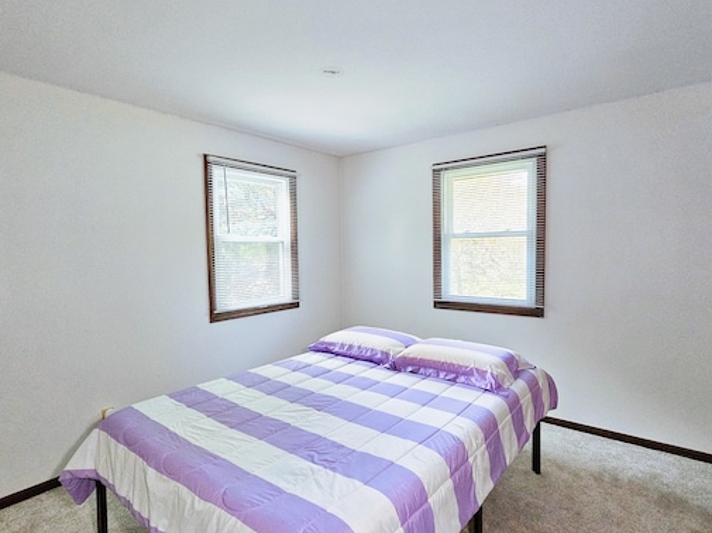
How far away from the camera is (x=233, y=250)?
3.40 m

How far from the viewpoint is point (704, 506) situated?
2.12m

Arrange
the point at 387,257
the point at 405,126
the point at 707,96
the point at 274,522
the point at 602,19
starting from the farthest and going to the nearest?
1. the point at 387,257
2. the point at 405,126
3. the point at 707,96
4. the point at 602,19
5. the point at 274,522

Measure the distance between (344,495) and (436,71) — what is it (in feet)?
7.14

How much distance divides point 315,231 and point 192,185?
53.3 inches

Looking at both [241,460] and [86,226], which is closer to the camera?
[241,460]

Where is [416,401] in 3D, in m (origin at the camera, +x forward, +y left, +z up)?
(2.06, -0.32, -0.71)

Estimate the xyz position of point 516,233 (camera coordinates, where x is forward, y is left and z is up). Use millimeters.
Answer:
(3286, -1327, 271)

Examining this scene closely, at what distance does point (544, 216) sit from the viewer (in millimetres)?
3119

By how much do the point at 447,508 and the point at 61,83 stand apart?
3.04 metres

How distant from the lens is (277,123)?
318 cm

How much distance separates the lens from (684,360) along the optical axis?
2.64 meters

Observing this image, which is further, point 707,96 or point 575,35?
point 707,96

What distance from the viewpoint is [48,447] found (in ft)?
7.80

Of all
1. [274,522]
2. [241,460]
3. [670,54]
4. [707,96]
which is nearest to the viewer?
[274,522]

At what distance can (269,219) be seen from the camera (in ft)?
12.1

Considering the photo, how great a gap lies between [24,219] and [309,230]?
227cm

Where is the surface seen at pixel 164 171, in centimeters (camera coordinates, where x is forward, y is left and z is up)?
(291, 141, 70)

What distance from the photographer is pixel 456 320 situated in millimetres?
3628

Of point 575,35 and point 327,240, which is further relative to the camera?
point 327,240

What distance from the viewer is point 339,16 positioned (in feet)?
5.72

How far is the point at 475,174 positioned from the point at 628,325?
1654mm

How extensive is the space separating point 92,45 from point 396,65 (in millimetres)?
1536
